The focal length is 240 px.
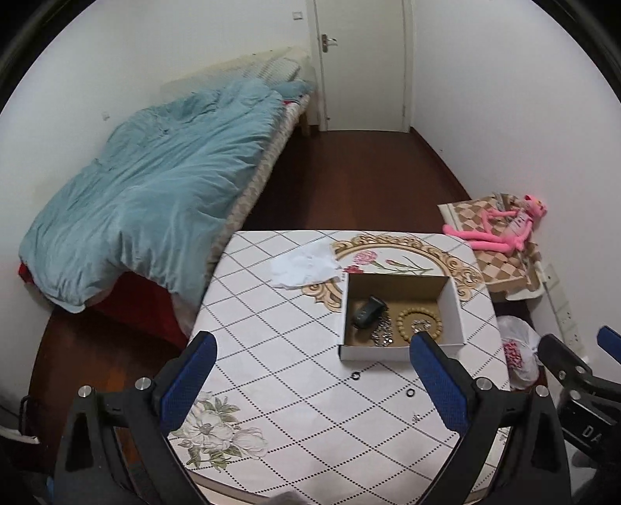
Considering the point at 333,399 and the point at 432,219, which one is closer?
the point at 333,399

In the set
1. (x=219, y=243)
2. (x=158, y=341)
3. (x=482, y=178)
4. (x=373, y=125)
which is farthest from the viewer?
(x=373, y=125)

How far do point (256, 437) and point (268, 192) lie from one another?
1390 mm

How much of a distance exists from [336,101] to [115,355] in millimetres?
2542

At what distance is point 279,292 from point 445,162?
164.6 cm

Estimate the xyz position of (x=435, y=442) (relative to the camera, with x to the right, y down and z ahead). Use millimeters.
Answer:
(177, 264, 222)

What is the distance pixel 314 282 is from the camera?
17.03 inches

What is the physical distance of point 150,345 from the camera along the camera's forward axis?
81.2cm

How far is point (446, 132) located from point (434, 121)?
240mm

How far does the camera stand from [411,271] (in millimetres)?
434

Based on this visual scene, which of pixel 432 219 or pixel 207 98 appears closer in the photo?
pixel 432 219

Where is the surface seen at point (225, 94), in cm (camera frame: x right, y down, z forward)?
(-63.1, -118.8, 142.8)

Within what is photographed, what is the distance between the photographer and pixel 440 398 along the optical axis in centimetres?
7.0

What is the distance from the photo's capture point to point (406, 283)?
36.0cm

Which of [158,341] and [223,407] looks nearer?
[223,407]

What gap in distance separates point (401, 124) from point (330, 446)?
255.6 centimetres

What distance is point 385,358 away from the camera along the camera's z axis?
30.9 centimetres

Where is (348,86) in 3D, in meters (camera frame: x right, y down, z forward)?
(0.354, -1.554, 1.826)

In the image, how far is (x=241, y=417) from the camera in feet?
0.92

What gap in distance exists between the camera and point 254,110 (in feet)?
3.25

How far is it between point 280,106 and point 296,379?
1.26 m

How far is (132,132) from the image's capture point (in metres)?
1.22

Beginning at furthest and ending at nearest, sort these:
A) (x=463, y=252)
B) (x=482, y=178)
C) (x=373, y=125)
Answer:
(x=373, y=125)
(x=482, y=178)
(x=463, y=252)
